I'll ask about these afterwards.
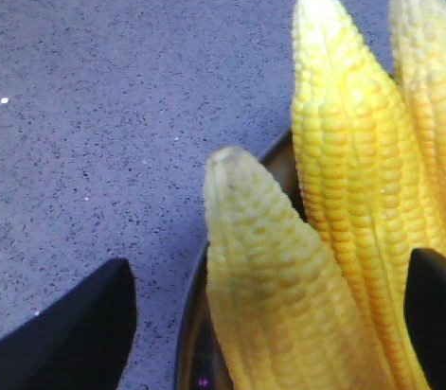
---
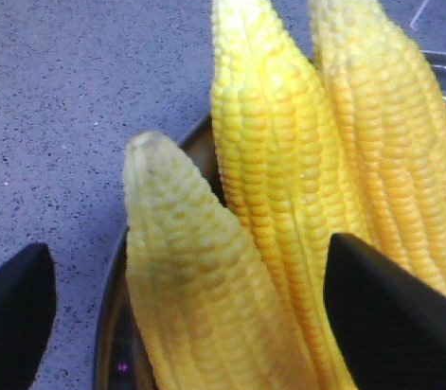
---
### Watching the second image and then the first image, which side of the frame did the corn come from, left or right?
left

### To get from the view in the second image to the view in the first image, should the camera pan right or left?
left

